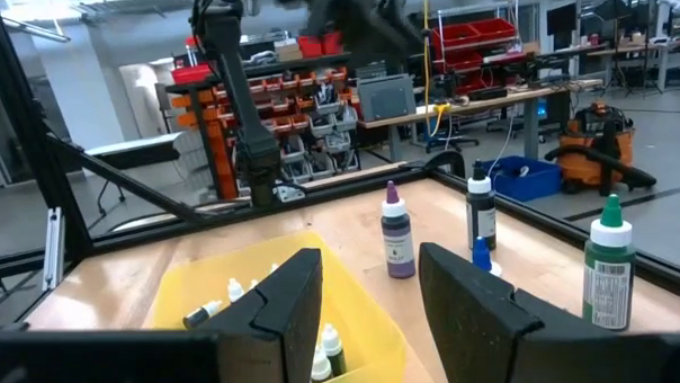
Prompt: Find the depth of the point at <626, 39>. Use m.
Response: 4.17 meters

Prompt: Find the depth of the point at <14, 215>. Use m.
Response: 3.46 meters

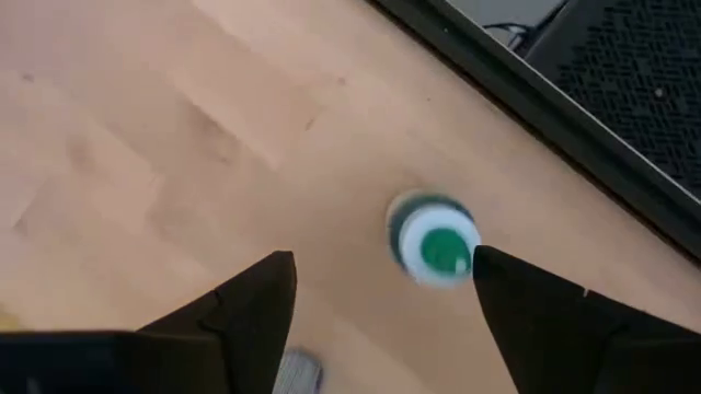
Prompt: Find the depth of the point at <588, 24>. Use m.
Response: 0.19 meters

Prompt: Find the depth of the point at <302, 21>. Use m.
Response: 0.20 meters

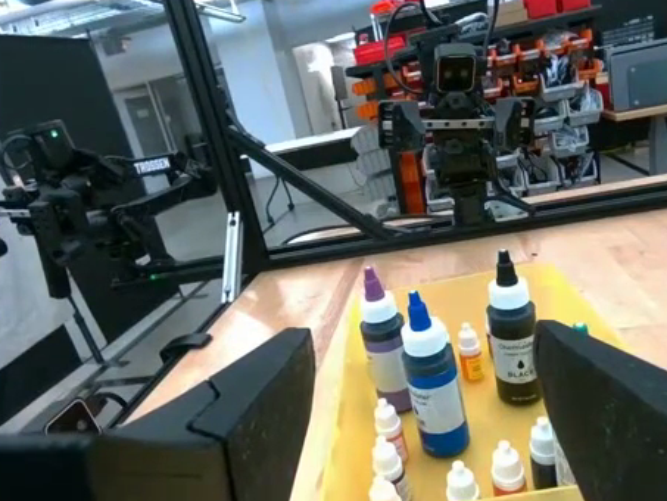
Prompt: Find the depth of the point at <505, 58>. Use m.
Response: 1.95 meters

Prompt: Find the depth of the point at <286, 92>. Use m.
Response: 4.58 meters

